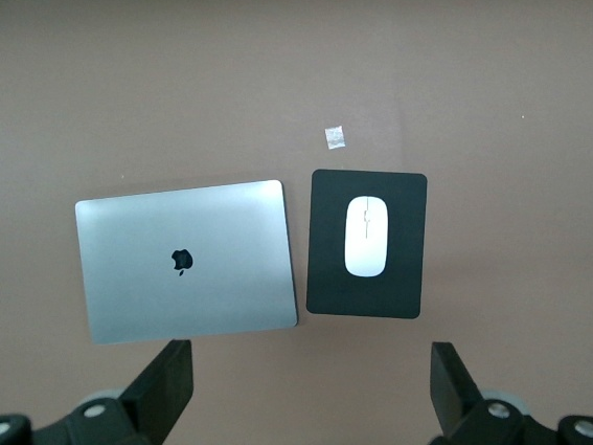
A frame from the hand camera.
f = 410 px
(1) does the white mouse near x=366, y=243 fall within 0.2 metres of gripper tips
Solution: No
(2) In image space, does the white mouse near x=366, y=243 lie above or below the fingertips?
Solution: Above
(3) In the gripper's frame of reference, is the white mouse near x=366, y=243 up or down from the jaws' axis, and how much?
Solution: Down by 0.038 metres
